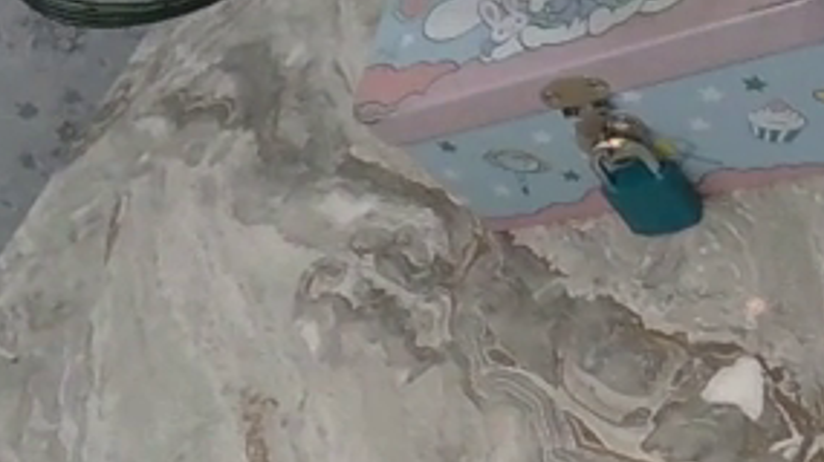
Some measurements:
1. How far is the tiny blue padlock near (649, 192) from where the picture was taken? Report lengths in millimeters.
Roughly 361 millimeters
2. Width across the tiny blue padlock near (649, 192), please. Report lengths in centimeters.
Roughly 2 centimeters
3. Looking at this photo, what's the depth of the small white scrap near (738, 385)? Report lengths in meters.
Roughly 0.33 meters
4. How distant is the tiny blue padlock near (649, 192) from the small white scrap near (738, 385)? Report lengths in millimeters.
Roughly 71 millimeters
